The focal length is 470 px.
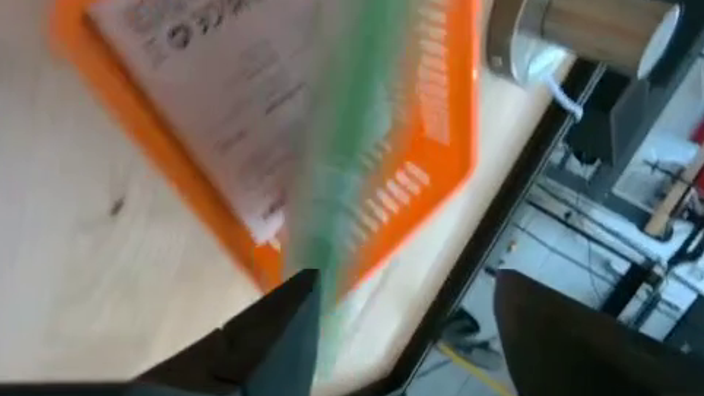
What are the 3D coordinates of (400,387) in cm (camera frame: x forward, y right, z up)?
(47.3, 4.9, -19.1)

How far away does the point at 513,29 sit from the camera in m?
0.27

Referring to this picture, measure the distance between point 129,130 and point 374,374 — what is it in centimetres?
37.5

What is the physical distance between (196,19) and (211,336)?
0.374 ft

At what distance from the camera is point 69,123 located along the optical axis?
0.14 metres

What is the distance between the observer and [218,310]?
0.24m

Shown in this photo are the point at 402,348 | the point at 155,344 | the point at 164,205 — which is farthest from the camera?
the point at 402,348

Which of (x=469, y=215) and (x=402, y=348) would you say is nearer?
(x=469, y=215)

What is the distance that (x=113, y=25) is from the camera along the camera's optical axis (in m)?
0.14

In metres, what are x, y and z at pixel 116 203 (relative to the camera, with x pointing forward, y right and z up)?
(0.167, -0.083, -0.002)

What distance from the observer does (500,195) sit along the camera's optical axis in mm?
431

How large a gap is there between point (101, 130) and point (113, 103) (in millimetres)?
12

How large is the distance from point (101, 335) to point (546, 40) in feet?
0.94

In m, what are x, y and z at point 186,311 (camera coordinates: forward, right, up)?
(0.222, -0.077, -0.053)

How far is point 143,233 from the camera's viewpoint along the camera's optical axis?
182 millimetres

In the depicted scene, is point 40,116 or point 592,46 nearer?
point 40,116

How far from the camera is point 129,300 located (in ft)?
0.64

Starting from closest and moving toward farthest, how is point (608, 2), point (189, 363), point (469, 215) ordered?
point (189, 363) < point (608, 2) < point (469, 215)

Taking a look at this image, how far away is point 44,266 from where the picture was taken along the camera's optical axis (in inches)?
6.37

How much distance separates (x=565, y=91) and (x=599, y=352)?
383 millimetres

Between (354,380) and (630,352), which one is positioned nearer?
(630,352)

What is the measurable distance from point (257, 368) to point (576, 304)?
0.06 metres

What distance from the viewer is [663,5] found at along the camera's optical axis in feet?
0.83
